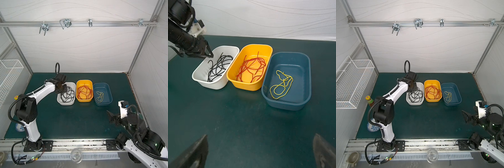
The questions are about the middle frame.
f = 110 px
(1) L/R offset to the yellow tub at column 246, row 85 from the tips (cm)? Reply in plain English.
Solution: The TCP must translate sideways to align with the yellow tub at column 246, row 85, by 5.1 centimetres left.
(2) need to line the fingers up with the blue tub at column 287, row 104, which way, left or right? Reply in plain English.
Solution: Compared with the jaws, the blue tub at column 287, row 104 is off to the right.
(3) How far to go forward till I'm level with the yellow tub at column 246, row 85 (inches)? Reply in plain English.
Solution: In the gripper's forward direction, the gap from the tips to the yellow tub at column 246, row 85 measures 11.9 inches.
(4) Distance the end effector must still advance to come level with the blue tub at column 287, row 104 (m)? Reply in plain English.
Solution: In the pointing direction, the distance still to close between the jaws and the blue tub at column 287, row 104 is 0.198 metres.
